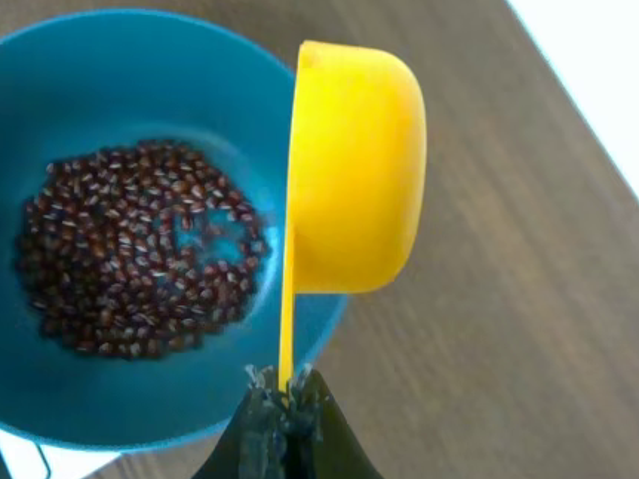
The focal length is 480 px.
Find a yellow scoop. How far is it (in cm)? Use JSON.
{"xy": [356, 137], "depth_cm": 10.1}
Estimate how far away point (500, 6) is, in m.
0.390
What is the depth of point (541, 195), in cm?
34.7
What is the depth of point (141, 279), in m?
0.226
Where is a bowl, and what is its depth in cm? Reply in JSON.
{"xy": [119, 76], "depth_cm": 22.0}
